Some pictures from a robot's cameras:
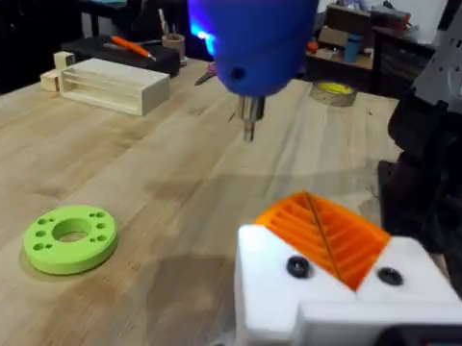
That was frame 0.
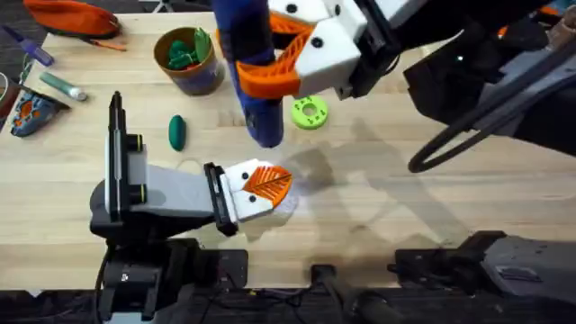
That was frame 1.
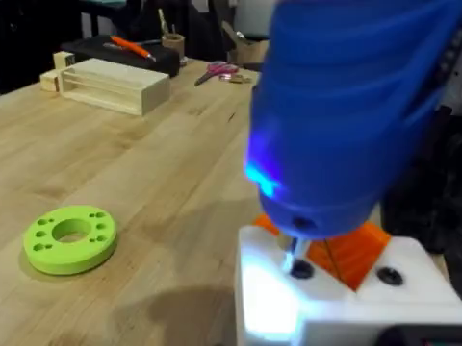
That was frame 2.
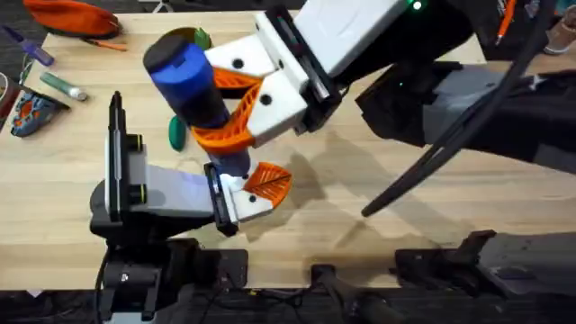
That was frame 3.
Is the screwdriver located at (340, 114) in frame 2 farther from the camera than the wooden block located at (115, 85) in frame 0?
no
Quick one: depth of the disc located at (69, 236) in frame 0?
374 millimetres
